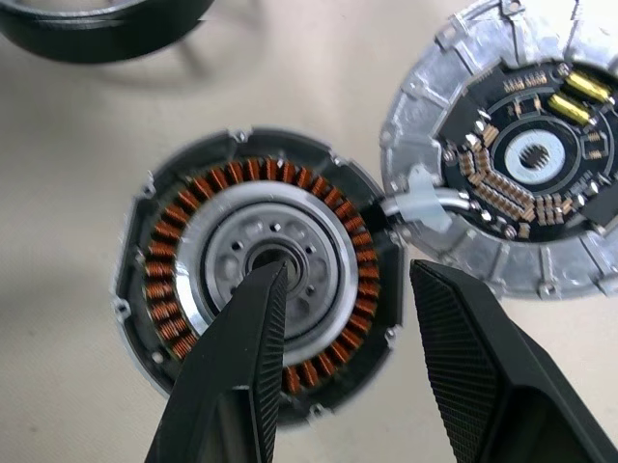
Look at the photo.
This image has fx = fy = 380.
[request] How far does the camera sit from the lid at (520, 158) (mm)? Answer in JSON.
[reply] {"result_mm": 121}
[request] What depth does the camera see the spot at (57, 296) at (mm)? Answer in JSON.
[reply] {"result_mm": 119}
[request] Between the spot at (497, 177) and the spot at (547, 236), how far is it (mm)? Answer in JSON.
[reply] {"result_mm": 25}
